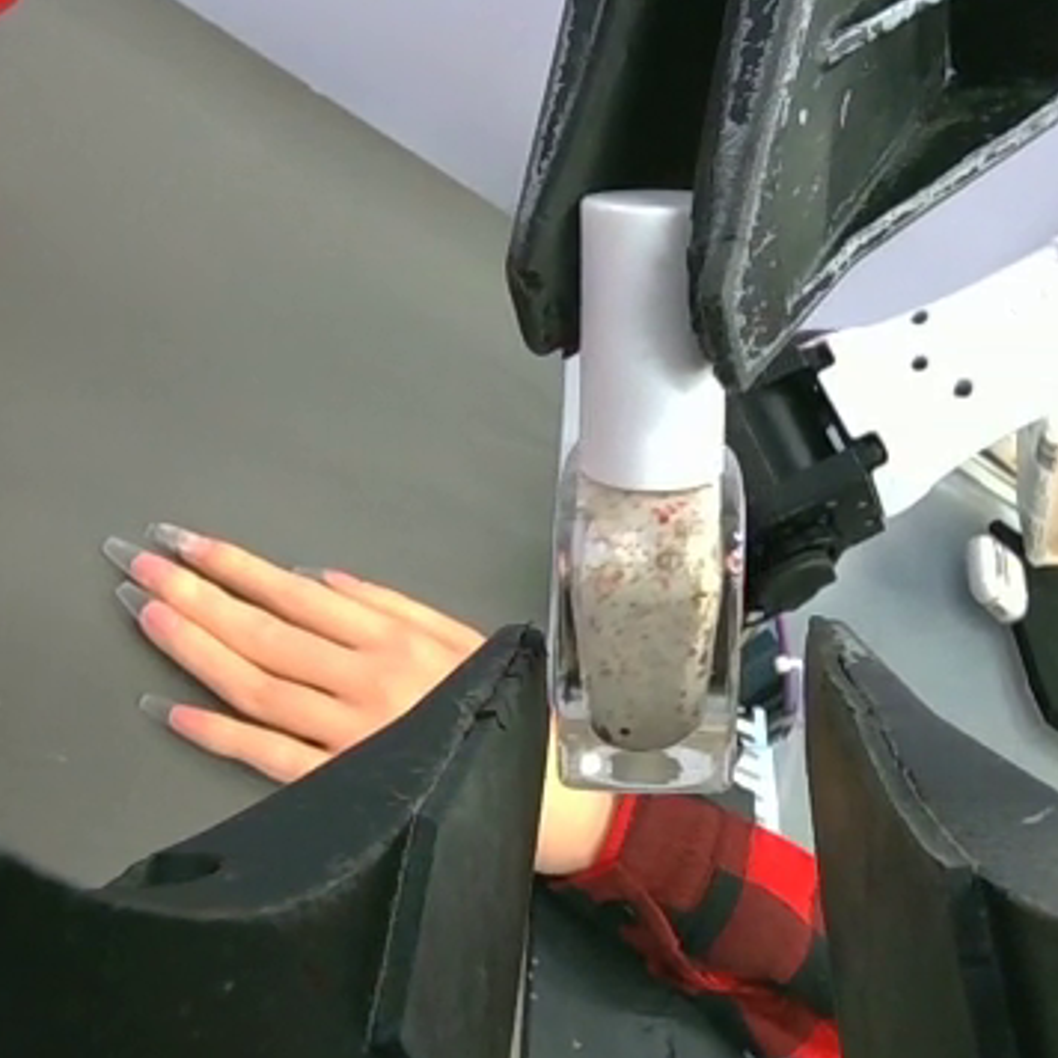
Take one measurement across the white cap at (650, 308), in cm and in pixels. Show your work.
True size ≈ 3.0 cm
Edge pixels: (650, 191), (650, 488)
Size in pixels = 488 − 191 = 297 px
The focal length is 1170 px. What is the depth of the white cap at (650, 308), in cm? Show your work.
Depth = focal length × true size / size in pixels = 1170 × 3.0 / 297 = 11.8 cm
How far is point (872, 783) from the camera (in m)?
0.095
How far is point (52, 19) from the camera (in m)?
0.524
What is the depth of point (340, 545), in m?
0.461
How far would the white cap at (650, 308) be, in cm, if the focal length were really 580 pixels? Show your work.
Depth = focal length × true size / size in pixels = 580 × 3.0 / 297 = 5.9 cm
